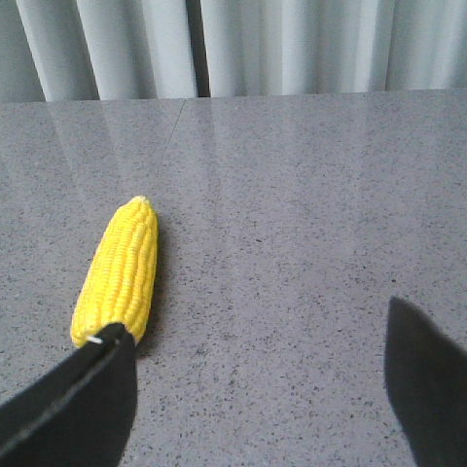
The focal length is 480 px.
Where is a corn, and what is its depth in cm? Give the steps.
Pixel: (117, 291)
Endpoints: (90, 266), (153, 282)
Apparent span = √((153 − 90)² + (282 − 266)²) = 65 px
Physical span ≈ 4.9 cm
Depth = focal length × physical span / apparent span = 480 × 4.9 / 65 = 36.2 cm
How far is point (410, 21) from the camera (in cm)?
70.1
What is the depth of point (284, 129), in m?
0.639
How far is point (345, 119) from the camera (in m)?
0.656
